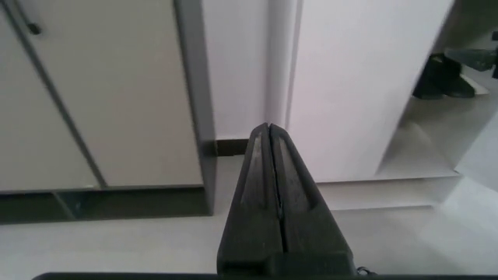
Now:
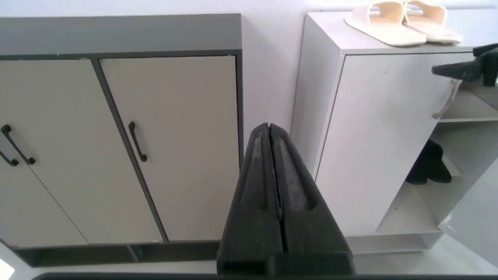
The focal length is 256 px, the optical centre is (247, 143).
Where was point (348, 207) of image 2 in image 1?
[340, 131]
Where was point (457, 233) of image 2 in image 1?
[482, 173]
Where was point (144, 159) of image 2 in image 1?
[35, 32]
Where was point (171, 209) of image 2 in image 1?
[99, 131]
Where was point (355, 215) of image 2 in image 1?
[349, 145]
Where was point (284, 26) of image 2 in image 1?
out of view
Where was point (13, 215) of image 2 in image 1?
out of view
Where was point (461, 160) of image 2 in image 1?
[487, 74]
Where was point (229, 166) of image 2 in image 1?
[167, 51]
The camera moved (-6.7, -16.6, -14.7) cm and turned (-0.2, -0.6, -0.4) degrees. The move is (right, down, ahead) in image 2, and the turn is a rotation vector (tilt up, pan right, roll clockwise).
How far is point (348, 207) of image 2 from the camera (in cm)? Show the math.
Match in image 1: (340, 131)
Lens distortion: small
Without the rotation = (340, 131) rotated by (0.2, 0.6, 0.4) degrees = (343, 131)
Disparity in y = 131 - 207 = -76 px
Pixels from centre = 131 - 143 = -12 px
Depth = (focal length · move down - pixels from centre · move ahead) / disparity = (256 · (-16.6) - (-12) · (-14.7)) / (-76) = (-4249.6 - 176.4) / (-76) = -4426 / (-76) = 58.2 cm
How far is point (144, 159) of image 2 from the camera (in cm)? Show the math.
Match in image 1: (35, 32)
Lens distortion: small
Without the rotation = (35, 32) rotated by (0.2, 0.6, 0.4) degrees = (40, 30)
Disparity in y = 30 - 159 = -129 px
Pixels from centre = 30 - 143 = -113 px
Depth = (focal length · move down - pixels from centre · move ahead) / disparity = (256 · (-16.6) - (-113) · (-14.7)) / (-129) = (-4249.6 - 1661.1) / (-129) = -5910.7 / (-129) = 45.8 cm
